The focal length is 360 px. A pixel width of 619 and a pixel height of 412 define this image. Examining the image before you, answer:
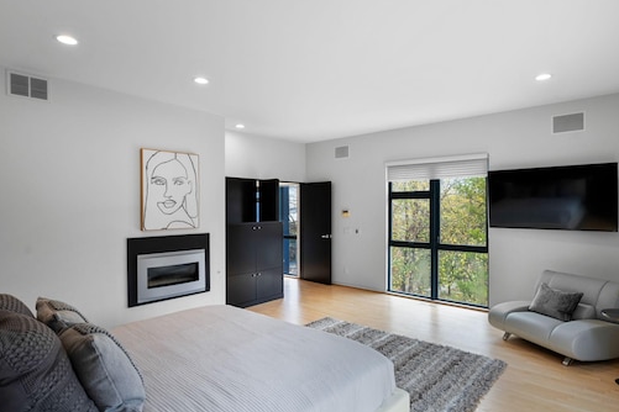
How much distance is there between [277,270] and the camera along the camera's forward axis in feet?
20.2

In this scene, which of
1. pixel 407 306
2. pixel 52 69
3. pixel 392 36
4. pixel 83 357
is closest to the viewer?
pixel 83 357

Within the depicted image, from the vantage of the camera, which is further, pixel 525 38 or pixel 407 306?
pixel 407 306

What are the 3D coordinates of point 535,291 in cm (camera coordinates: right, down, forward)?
(286, 108, 445)

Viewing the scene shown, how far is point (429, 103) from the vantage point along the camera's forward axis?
4481 mm

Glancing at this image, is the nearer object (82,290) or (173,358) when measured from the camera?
(173,358)

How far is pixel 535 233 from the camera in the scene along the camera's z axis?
4645 millimetres

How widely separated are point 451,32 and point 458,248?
142 inches

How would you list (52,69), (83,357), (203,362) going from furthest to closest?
(52,69)
(203,362)
(83,357)

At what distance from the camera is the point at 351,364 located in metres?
2.06

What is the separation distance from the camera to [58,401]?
1.28 meters

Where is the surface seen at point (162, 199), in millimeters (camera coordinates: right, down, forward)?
(-1776, -82, 4475)

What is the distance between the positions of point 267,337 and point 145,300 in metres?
2.52

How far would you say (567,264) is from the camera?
440cm

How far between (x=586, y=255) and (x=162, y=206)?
17.0 feet

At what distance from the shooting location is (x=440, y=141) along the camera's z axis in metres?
5.55

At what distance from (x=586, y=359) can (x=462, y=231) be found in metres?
2.45

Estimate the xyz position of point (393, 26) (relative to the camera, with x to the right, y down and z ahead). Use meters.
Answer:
(0.61, -1.29, 2.60)

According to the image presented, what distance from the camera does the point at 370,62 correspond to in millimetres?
3247

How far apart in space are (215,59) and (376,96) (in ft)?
6.24

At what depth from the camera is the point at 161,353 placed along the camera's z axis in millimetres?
2192

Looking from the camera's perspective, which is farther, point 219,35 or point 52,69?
point 52,69

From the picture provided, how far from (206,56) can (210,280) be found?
297 cm
